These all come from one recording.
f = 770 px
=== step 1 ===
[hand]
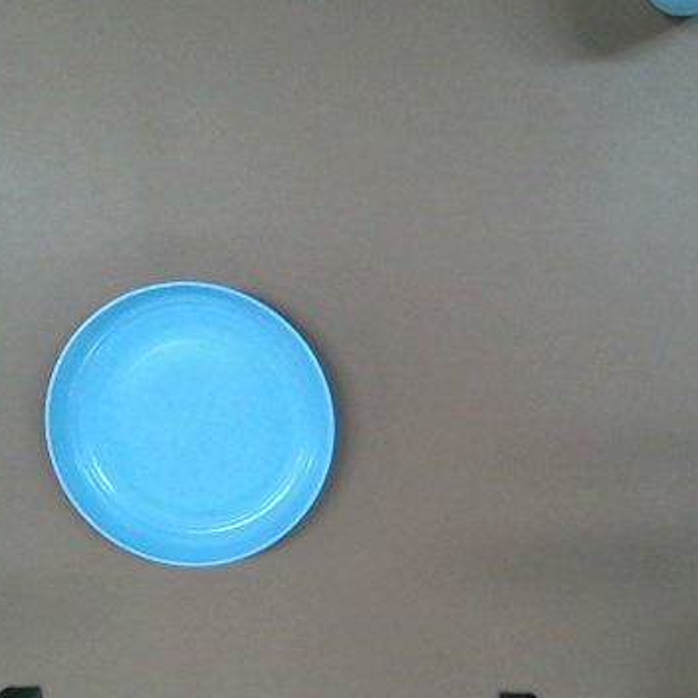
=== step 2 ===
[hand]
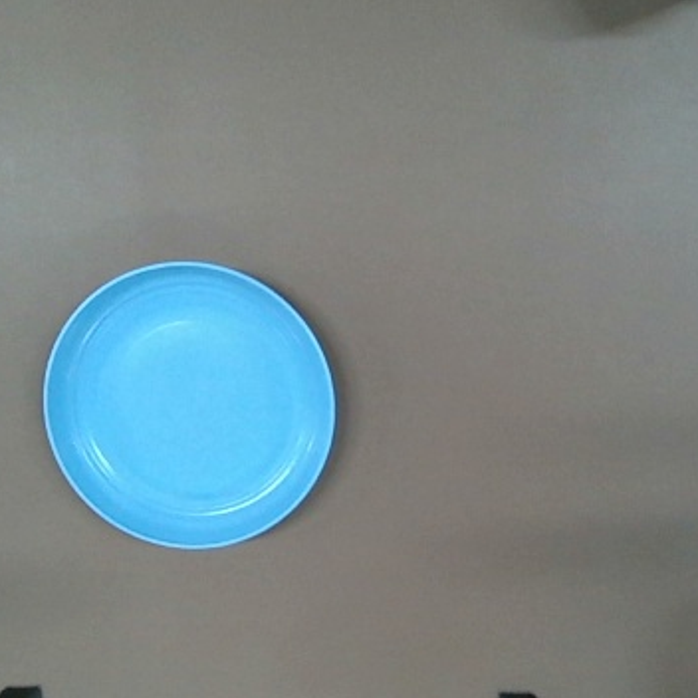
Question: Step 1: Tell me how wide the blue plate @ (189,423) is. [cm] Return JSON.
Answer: {"result_cm": 20}

